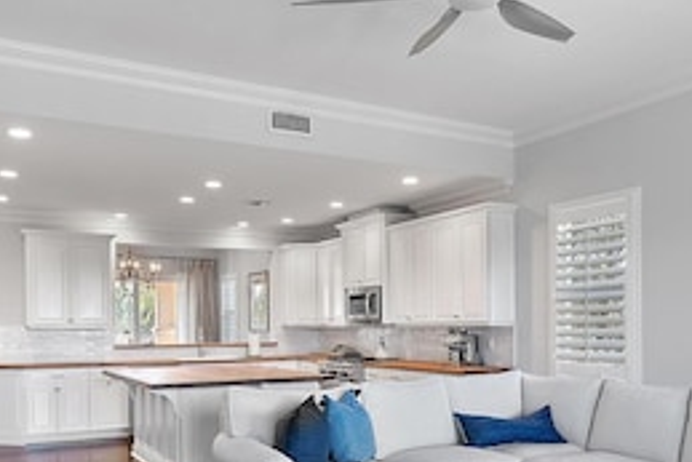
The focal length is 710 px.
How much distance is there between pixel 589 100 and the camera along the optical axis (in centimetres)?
554

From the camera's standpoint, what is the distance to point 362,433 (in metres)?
3.85

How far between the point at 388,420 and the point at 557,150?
3033 mm

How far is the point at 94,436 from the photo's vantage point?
7958mm

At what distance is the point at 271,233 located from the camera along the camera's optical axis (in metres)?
10.2

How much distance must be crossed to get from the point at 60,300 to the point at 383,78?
17.4ft

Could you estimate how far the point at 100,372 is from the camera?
801 centimetres

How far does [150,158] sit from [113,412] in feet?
12.5

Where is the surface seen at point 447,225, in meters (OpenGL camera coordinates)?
(1.00, 0.01, -7.00)

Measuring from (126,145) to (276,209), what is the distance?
10.0ft

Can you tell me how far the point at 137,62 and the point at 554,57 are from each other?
104 inches

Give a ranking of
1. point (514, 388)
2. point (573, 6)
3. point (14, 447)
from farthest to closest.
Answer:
point (14, 447), point (514, 388), point (573, 6)

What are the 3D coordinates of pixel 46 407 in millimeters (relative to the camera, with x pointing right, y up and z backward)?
(-3319, -1995, -7756)

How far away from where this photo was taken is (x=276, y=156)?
5.53m

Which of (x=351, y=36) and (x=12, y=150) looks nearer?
(x=351, y=36)

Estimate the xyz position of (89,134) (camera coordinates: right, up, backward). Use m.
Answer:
(-1.72, 0.61, -4.97)

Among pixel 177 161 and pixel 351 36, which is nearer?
pixel 351 36

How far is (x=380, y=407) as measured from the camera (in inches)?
170

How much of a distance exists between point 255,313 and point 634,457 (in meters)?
7.05

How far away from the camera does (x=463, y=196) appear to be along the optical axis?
7.39 meters

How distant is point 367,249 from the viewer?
27.2ft

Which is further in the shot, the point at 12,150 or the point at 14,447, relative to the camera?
the point at 14,447

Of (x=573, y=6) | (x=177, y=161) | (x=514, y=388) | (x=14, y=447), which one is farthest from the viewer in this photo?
(x=14, y=447)
